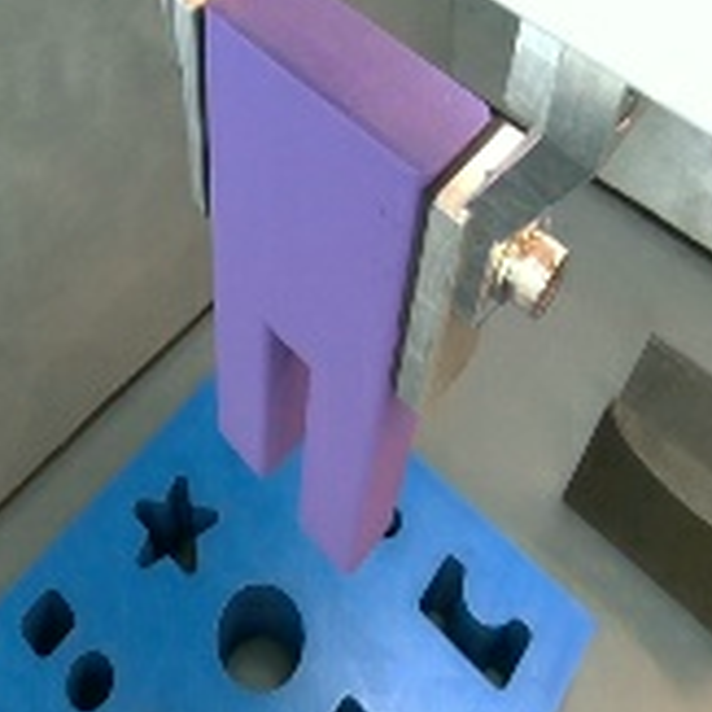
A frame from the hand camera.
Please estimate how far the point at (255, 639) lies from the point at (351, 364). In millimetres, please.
Approximately 264 mm.

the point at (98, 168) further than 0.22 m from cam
yep

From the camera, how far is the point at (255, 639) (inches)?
Roughly 14.8 in.

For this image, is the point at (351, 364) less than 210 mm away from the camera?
yep

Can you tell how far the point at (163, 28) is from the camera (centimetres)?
47.0 cm.

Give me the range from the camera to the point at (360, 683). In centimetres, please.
That's 32.4 cm.

